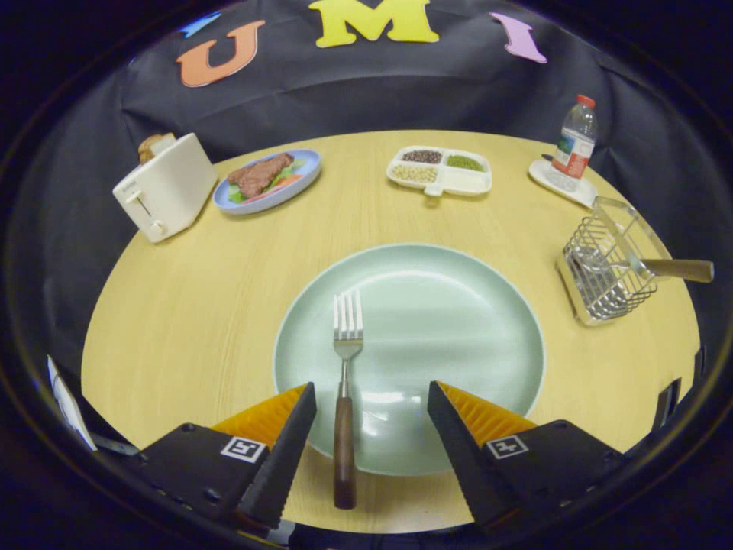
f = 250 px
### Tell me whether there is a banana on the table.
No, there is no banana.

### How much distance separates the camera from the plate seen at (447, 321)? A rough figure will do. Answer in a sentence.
Along the camera's viewing axis, the plate seen at (447, 321) is 185 mm out.

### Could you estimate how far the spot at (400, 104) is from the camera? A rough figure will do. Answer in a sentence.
From where the picture was taken, the spot at (400, 104) is about 555 mm away.

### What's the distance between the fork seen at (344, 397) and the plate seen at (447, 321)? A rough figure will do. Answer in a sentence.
The fork seen at (344, 397) and the plate seen at (447, 321) are 103 mm apart.

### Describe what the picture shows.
A gripper reaches over a light wooden table set with a fork on a pale green plate, with a white toaster, a plate of food, a sectioned dish, a bottle and a wire basket around it, and colourful letters on a dark backdrop behind.

